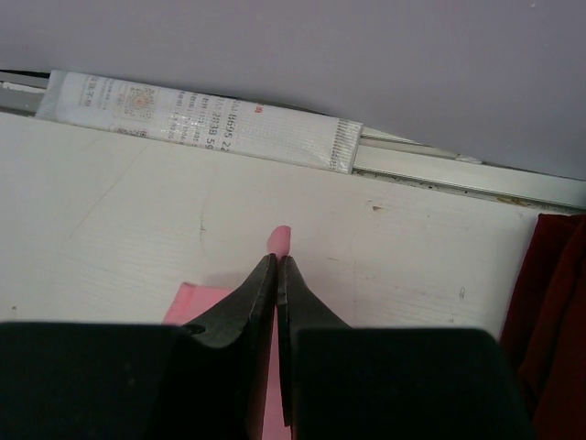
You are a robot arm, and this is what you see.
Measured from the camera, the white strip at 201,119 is thirteen inches away.
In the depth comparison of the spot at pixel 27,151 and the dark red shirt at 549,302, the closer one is the dark red shirt at 549,302.
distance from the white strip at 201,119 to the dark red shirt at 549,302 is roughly eleven inches
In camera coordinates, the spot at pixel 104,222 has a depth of twelve inches.
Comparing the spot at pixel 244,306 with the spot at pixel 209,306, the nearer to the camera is the spot at pixel 244,306.
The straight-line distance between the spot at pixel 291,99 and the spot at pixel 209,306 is seven inches.
